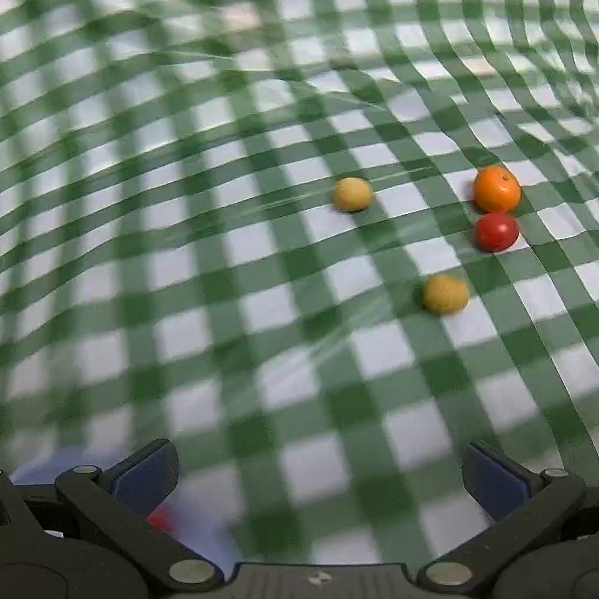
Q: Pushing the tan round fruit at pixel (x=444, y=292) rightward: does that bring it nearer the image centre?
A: no
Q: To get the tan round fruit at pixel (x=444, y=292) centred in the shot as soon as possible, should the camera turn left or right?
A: right
